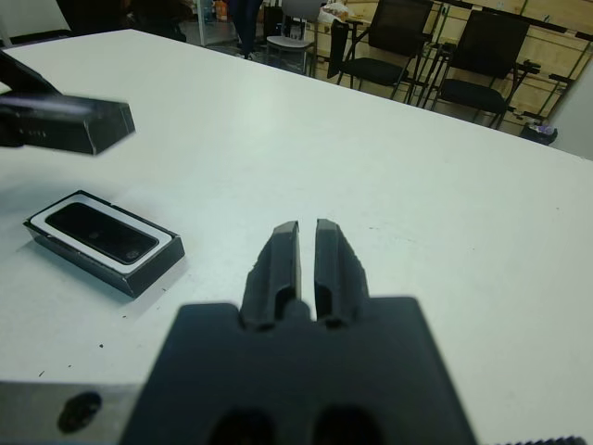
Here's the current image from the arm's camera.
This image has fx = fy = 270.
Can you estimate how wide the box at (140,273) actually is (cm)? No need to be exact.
5

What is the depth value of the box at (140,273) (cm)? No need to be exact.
19

